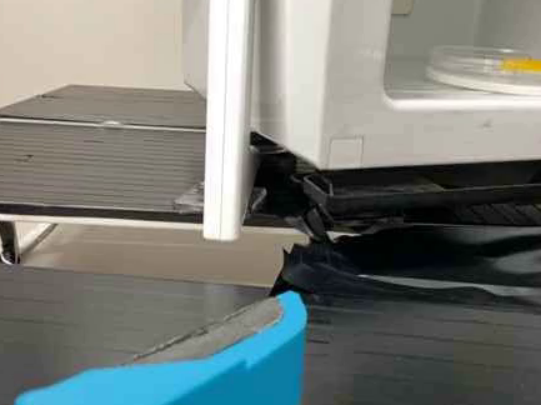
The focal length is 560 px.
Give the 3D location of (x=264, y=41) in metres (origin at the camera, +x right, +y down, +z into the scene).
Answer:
(-0.003, -0.088, 0.315)

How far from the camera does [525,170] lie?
0.343m

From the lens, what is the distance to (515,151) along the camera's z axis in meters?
0.306

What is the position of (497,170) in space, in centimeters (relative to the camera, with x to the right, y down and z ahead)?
(13.7, -1.9, 33.7)

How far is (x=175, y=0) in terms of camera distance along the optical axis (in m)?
0.907

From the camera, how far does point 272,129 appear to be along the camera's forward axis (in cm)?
31.7

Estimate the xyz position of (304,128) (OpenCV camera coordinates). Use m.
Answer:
(0.017, -0.037, 0.285)

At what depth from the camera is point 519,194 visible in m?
0.335

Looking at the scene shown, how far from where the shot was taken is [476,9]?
1.708ft

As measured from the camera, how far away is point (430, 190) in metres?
0.311

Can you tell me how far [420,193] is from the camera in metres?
0.308

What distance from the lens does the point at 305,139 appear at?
285 millimetres
